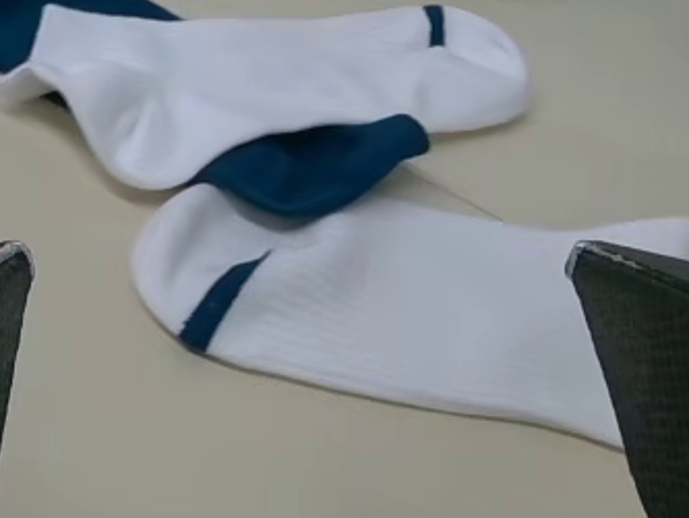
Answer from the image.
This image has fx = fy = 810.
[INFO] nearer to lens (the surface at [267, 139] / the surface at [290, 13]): the surface at [267, 139]
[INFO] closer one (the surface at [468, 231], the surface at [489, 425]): the surface at [489, 425]
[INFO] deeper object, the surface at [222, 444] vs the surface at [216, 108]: the surface at [216, 108]
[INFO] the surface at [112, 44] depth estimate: 28.0 cm
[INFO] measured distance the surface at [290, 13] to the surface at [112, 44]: 10.1 cm
